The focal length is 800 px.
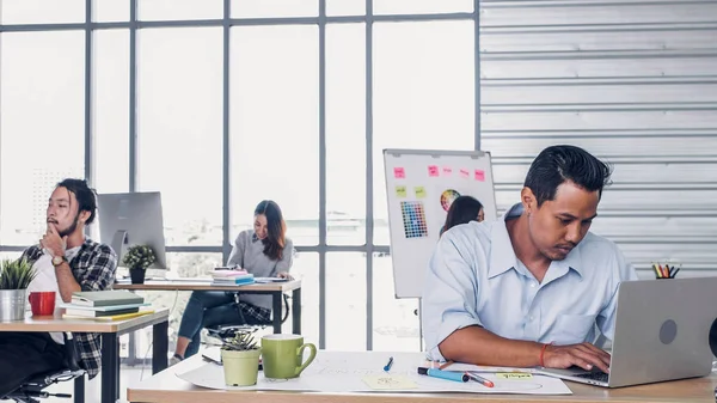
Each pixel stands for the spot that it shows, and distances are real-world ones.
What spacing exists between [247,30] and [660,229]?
3192 millimetres

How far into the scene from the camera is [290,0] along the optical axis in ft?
18.8

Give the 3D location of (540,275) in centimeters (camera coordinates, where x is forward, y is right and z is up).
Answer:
(207, 47, -19)

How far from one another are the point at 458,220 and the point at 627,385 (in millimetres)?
2770

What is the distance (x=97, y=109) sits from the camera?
589cm

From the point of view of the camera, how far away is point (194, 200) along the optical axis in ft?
19.0

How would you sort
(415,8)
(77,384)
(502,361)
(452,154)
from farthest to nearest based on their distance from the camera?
(415,8) > (452,154) > (77,384) > (502,361)

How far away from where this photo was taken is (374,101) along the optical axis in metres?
5.65

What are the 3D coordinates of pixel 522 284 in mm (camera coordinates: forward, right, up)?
(2043, 420, -211)

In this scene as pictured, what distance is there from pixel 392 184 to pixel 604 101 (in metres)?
1.87

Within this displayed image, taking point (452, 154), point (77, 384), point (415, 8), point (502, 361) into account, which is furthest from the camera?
point (415, 8)

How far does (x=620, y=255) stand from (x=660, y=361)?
1.79 feet

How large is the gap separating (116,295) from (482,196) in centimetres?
241

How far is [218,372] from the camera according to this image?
1.70 m

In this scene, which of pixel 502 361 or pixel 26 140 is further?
pixel 26 140

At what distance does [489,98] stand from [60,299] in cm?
324

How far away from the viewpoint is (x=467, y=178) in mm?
4676

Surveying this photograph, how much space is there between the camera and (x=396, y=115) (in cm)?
566

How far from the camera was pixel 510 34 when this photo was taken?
18.0 ft

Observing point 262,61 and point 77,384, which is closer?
point 77,384

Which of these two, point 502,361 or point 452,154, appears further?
point 452,154

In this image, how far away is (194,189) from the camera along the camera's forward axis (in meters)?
5.79

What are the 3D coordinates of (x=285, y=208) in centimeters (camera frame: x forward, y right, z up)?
(570, -52, -5)
